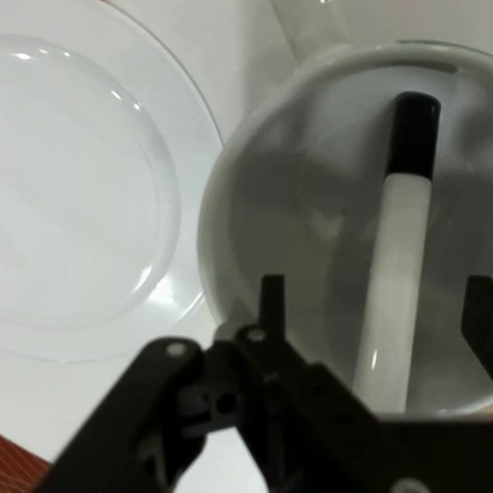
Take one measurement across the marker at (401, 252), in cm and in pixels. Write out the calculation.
Physical size: about 1.7 cm
Opposite edges: (374, 250), (423, 255)
Apparent size = sqrt((423 - 374)^2 + (255 - 250)^2) = 49 px
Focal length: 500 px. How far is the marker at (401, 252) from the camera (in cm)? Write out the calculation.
Depth = focal length * physical size / apparent size = 500 * 1.7 / 49 = 17.3 cm
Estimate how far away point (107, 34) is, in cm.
21.3
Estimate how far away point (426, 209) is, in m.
0.18
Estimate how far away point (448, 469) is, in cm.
8.3
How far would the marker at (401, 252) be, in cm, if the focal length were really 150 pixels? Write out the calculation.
Depth = focal length * physical size / apparent size = 150 * 1.7 / 49 = 5.2 cm
